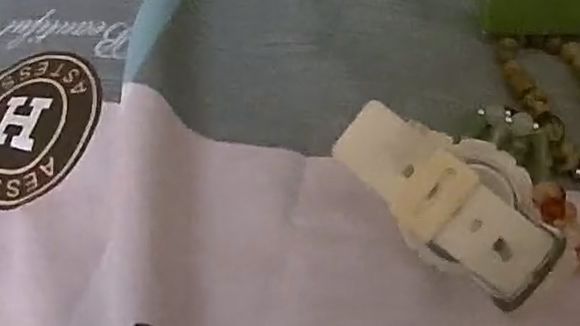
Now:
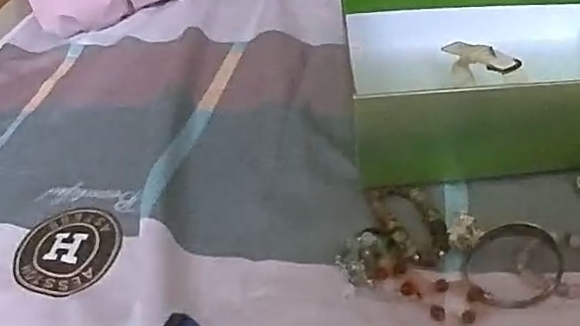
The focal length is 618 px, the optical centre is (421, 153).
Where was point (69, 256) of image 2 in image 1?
[23, 137]
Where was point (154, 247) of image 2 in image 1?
[143, 131]
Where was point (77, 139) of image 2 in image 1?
out of view
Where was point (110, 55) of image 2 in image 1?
out of view
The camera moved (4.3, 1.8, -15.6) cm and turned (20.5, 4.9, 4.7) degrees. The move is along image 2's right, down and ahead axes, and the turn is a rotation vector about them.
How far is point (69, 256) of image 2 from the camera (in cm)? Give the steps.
In image 1: (23, 137)
Lens distortion: too large to triangulate
Depth by eye ≈ 34.8 cm
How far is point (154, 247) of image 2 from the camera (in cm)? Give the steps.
In image 1: (143, 131)
Lens distortion: too large to triangulate
Depth by eye ≈ 33.8 cm
